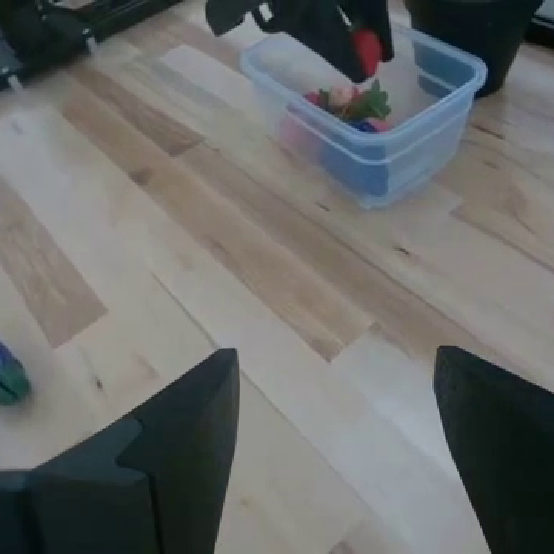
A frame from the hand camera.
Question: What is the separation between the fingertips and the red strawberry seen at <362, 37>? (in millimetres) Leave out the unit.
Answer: 327

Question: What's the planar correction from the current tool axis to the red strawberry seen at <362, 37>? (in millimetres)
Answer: right: 41; up: 95

